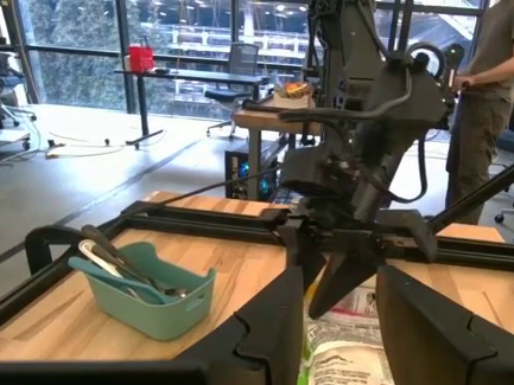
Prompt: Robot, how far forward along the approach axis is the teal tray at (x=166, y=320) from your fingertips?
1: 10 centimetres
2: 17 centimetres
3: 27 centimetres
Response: 3

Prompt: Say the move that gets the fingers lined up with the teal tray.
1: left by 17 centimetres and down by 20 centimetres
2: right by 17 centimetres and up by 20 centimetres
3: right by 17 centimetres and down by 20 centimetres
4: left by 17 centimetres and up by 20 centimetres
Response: 1

